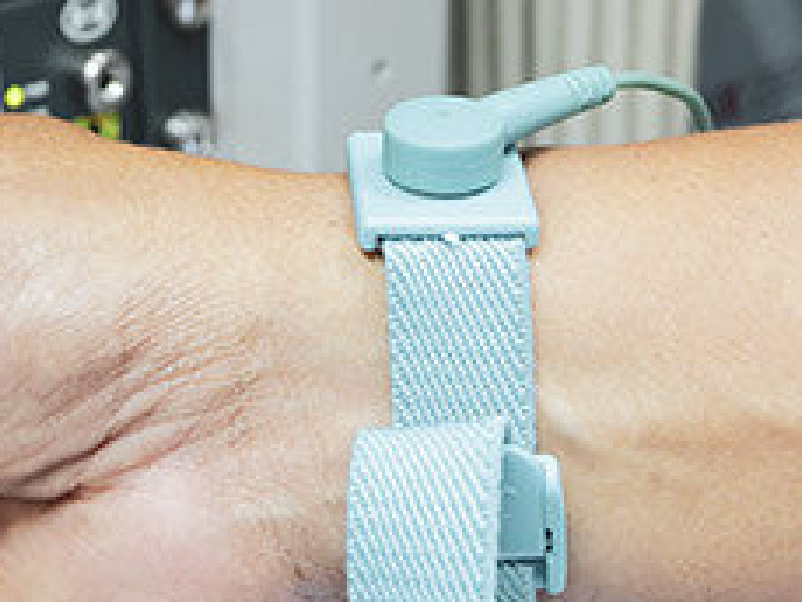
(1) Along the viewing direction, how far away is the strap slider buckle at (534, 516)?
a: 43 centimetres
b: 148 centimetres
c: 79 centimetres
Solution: a
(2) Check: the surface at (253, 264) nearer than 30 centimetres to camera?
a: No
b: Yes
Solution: a
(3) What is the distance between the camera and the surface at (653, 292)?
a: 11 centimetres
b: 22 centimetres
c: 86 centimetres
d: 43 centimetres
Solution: d
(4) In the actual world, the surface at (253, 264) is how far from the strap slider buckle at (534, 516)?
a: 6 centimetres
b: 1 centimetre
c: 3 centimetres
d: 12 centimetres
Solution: a
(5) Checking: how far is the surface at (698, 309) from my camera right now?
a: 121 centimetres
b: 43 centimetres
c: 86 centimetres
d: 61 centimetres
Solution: b
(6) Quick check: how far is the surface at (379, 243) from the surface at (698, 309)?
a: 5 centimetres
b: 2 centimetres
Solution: a
